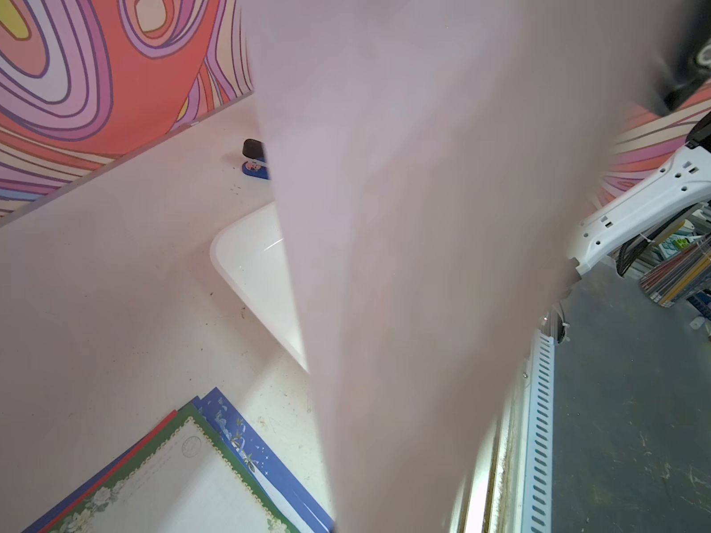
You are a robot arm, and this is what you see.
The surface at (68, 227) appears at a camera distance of 48.4 cm.
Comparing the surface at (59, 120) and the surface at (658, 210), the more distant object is the surface at (59, 120).
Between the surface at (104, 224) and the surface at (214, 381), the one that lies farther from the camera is the surface at (104, 224).
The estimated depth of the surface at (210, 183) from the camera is 59.2 cm.
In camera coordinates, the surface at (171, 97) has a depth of 65.9 cm.
